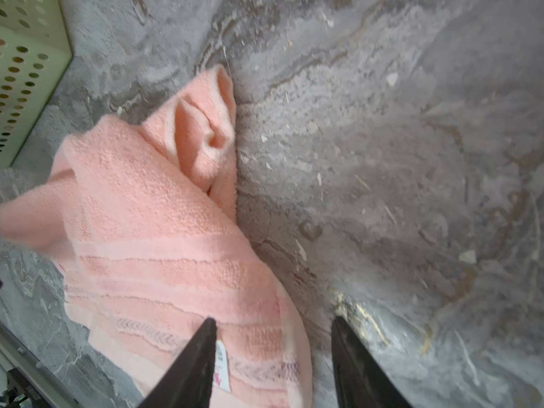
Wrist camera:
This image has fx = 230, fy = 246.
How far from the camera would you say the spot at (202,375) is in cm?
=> 7.6
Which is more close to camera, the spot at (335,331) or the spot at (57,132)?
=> spot at (335,331)
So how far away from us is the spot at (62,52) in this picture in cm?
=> 25.1
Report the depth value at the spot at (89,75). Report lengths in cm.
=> 24.8
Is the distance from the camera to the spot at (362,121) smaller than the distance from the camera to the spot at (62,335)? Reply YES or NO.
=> YES
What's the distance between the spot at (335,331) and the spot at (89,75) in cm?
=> 32.6
